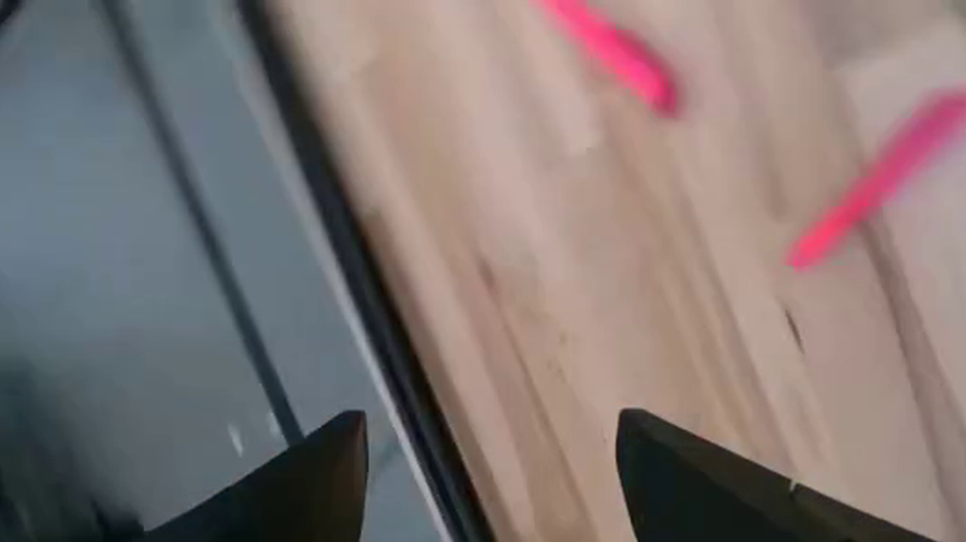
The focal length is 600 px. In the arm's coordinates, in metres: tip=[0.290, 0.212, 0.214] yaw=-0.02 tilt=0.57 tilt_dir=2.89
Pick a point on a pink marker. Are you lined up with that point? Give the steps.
Pink marker: pixel (944, 113)
Where the gripper would land: (705, 290)
Error right in the picture: about 0.083 m
Error up in the picture: about 0.077 m
Picture right, in the arm's axes = (cos(yaw), sin(yaw)) = (cos(-0.02), sin(-0.02)) = (1.000, -0.020)
Picture up, in the arm's axes = (-sin(yaw), cos(yaw)) = (0.020, 1.000)
Move = error right * picture right + error up * picture up = 0.083 * (1.000, -0.020) + 0.077 * (0.020, 1.000) = (0.085, 0.075) m
New position = tip + move = (0.290, 0.212) + (0.085, 0.075) = (0.375, 0.287) m
Length of the move = sqrt(0.085^2 + 0.075^2) = 0.113 m
Lined up (within 0.02 m)? 0.113 >= 0.02, so no
